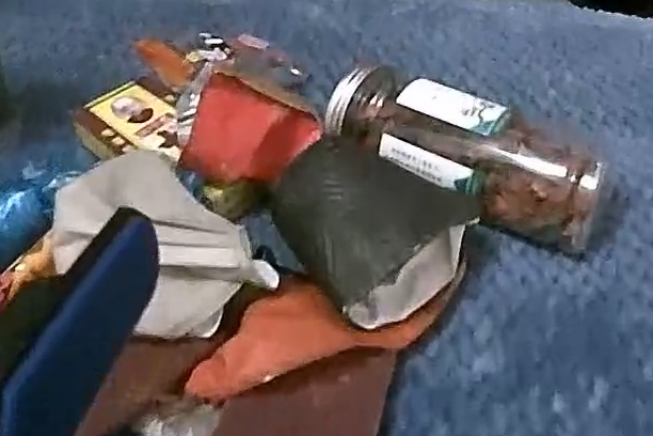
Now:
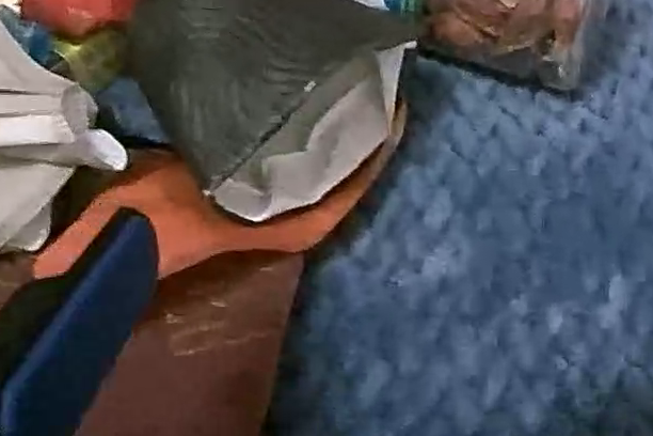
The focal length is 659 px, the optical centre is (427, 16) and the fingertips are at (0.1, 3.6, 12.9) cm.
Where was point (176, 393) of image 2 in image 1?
[316, 433]
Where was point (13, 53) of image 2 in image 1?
[185, 197]
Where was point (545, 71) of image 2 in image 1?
[563, 241]
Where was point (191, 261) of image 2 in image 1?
[328, 352]
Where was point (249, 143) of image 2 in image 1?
[374, 281]
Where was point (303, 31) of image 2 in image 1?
[406, 209]
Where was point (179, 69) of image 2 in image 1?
[322, 226]
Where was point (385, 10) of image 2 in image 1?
[454, 190]
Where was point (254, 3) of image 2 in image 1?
[370, 185]
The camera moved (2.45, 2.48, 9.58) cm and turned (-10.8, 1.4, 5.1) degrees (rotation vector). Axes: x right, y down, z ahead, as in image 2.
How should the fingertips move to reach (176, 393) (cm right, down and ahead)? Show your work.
Same point in image 1: (316, 433)
Lens distortion: too large to triangulate
Depth by eye ≈ 12.6 cm
Right of the camera ≈ -5.8 cm
Down from the camera ≈ 8.7 cm
From the fingertips = (right, down, depth) - fingertips = (-5.8, 8.7, 12.6) - (0.1, 3.6, 12.9) = (-5.9, 5.1, -0.3) cm
If I closed now, would that point be between the fingertips? no
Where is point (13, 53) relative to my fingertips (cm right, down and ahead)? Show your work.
Same point in image 1: (185, 197)
Lens distortion: too large to triangulate
Depth by eye ≈ 17.9 cm
Right of the camera ≈ -13.1 cm
Down from the camera ≈ 1.2 cm
From the fingertips = (right, down, depth) - fingertips = (-13.1, 1.2, 17.9) - (0.1, 3.6, 12.9) = (-13.2, -2.4, 5.0) cm
If I closed now, would that point be between the fingertips? no
